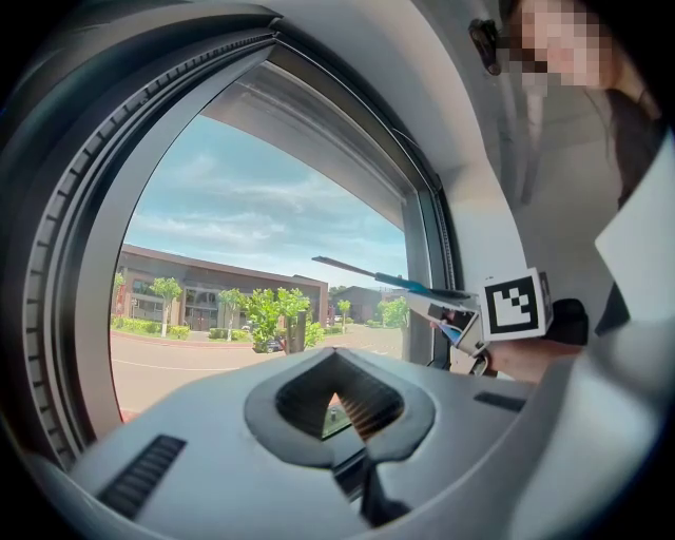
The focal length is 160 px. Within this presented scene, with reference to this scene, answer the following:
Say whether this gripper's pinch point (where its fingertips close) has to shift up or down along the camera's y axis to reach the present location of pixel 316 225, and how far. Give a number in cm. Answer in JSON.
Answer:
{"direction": "up", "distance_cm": 17.4}

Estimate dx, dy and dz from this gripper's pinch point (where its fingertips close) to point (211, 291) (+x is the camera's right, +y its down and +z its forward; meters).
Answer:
(-0.246, -0.013, 0.147)

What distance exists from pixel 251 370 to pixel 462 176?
3.064 ft

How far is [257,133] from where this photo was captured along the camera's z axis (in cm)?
30.4

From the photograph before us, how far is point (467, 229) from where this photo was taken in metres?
0.530

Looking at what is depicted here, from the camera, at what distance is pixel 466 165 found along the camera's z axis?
20.79 inches

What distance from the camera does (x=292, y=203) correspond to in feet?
1.219

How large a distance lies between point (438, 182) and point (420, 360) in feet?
2.464

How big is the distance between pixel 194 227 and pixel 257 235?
0.128 meters

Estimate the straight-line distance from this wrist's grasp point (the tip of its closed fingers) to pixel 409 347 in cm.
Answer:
60.1

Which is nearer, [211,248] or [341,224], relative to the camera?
[211,248]

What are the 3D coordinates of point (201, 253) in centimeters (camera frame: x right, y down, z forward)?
(-25.3, -3.2, 24.7)

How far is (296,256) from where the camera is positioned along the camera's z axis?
370 mm

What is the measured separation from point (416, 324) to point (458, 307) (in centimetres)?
48.1

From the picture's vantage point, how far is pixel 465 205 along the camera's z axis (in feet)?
1.783

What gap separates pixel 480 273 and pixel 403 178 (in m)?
0.499

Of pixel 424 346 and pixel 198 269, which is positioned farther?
pixel 424 346

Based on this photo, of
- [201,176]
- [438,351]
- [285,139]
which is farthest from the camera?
[438,351]

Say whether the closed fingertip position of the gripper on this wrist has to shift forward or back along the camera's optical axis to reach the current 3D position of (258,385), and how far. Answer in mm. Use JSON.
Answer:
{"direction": "back", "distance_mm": 52}

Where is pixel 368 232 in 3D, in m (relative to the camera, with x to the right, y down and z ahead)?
(0.111, -0.129, 0.527)

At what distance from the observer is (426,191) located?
0.628 m

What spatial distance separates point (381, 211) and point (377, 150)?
230 mm

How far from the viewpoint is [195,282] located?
24.2 cm

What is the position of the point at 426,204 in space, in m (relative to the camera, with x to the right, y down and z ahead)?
(0.404, -0.297, 0.623)

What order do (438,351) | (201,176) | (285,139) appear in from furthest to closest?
(438,351) → (285,139) → (201,176)

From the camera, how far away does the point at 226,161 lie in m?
0.269

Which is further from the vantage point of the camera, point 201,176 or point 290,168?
point 290,168
